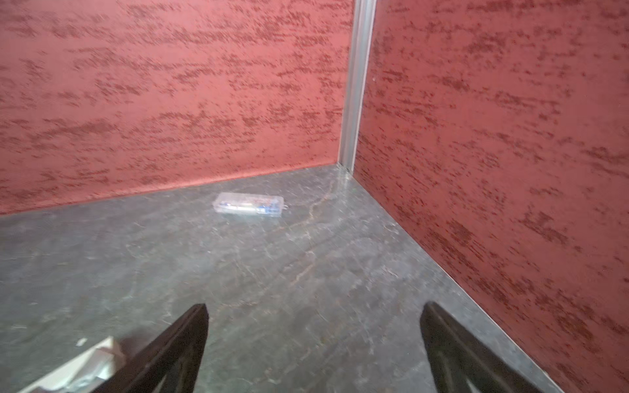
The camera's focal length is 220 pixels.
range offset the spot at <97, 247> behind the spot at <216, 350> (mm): 105
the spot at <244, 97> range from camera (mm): 460
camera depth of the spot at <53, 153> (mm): 395
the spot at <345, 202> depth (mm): 452
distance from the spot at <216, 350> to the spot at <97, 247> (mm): 263
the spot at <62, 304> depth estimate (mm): 266
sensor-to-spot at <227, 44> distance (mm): 406
